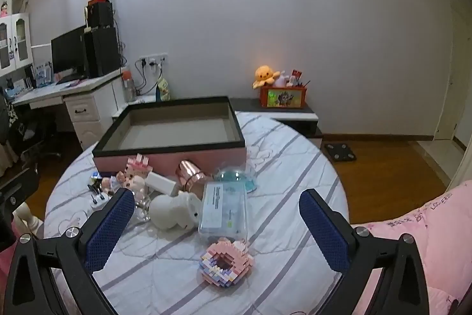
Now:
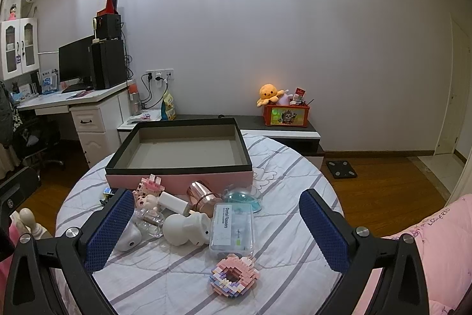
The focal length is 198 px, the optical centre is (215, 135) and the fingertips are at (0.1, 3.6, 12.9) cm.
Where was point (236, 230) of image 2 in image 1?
[228, 211]
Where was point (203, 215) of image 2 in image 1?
[192, 195]
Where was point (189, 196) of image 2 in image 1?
[179, 177]
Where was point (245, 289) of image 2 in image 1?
[238, 278]
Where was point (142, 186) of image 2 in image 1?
[129, 168]
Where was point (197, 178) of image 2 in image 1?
[187, 156]
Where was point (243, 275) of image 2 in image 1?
[235, 262]
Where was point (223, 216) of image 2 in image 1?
[214, 196]
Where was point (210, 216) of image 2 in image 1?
[200, 196]
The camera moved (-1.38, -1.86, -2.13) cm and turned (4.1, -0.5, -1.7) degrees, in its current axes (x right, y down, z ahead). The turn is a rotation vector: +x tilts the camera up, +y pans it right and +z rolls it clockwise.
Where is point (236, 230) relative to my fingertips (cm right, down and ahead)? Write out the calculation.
Same point in image 1: (228, 211)
Lens distortion: small
Without the rotation = (228, 211) rotated by (-4.1, 0.5, 1.7) degrees = (228, 228)
Parallax in x = 228 - 236 = -8 px, too small to triangulate
Depth ≈ 24.3 cm
Right of the camera ≈ 2.8 cm
Down from the camera ≈ 12.9 cm
From the fingertips = (right, down, depth) - fingertips = (2.8, 12.9, 24.3) - (0.1, 3.6, 12.9) = (2.7, 9.3, 11.4) cm
Would the fingertips close on that exact spot? no
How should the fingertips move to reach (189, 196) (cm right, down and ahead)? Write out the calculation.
Same point in image 1: (179, 177)
Lens distortion: too large to triangulate
Depth ≈ 32.3 cm
Right of the camera ≈ -4.4 cm
Down from the camera ≈ 10.4 cm
From the fingertips = (right, down, depth) - fingertips = (-4.4, 10.4, 32.3) - (0.1, 3.6, 12.9) = (-4.5, 6.8, 19.4) cm
Would the fingertips close on that exact spot? no
